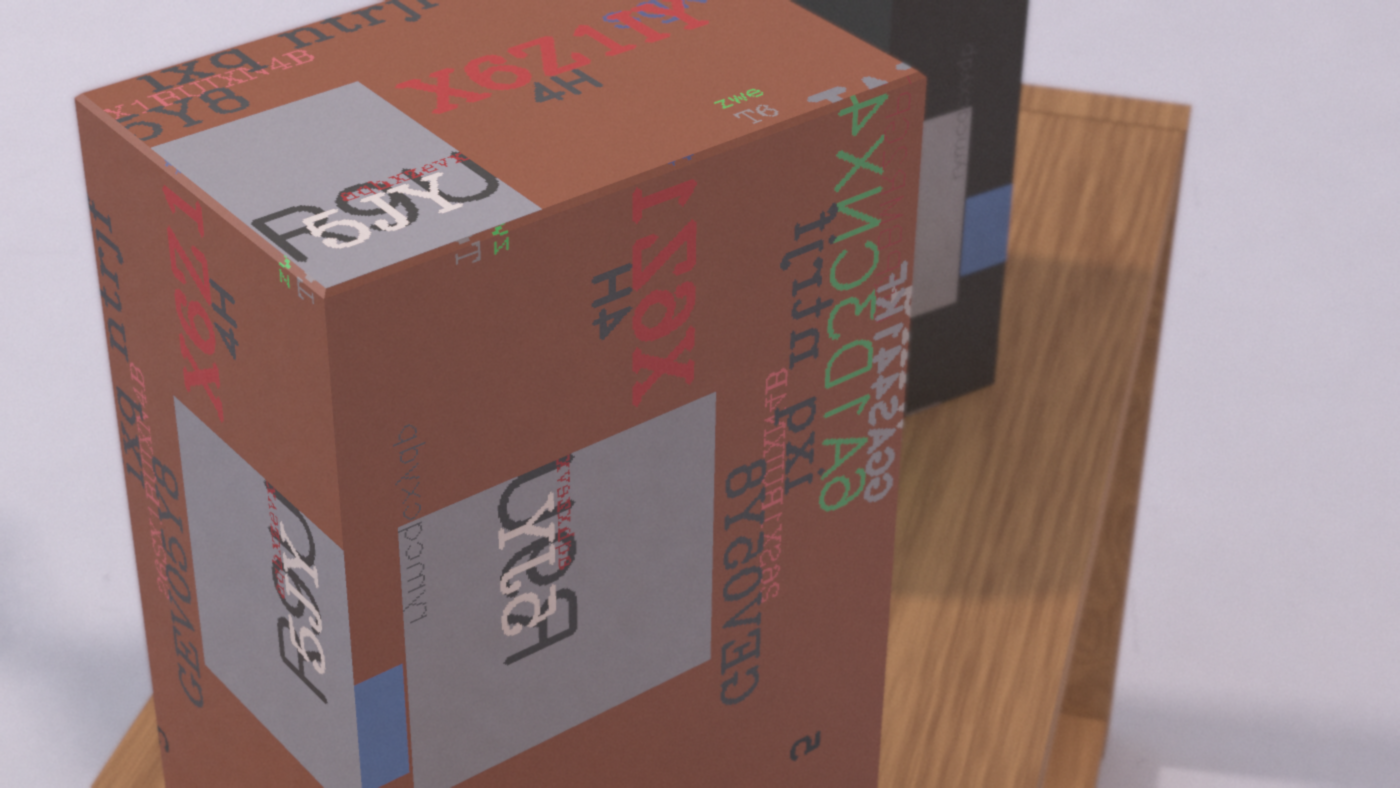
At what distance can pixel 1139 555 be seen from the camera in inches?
35.74

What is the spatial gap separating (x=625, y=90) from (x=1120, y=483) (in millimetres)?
443

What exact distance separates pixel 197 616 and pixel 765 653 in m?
0.082

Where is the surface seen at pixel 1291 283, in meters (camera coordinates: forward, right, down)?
(1.058, 0.237, -0.044)

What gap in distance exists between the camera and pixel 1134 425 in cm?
75.1

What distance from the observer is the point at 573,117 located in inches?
13.32

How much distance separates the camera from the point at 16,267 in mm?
1055

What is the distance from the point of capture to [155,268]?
0.340m

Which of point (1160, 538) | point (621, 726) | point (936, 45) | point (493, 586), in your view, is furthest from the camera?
point (1160, 538)

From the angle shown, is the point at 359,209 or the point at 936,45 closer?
the point at 359,209

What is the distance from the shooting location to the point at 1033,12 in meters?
1.262

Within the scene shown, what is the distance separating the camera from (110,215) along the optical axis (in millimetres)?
346

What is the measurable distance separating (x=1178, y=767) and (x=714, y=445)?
495mm

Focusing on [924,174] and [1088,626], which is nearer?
[924,174]

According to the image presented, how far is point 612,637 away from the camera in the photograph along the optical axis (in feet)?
1.190

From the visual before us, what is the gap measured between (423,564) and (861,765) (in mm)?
109

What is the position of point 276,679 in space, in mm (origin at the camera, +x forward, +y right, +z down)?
(356, -57, 38)

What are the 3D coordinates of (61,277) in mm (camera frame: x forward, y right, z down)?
(1049, -254, -46)

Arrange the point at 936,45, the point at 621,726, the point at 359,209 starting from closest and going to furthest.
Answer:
the point at 359,209
the point at 621,726
the point at 936,45

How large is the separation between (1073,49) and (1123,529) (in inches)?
19.78

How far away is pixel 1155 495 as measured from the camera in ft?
3.074

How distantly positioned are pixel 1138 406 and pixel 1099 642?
0.284ft
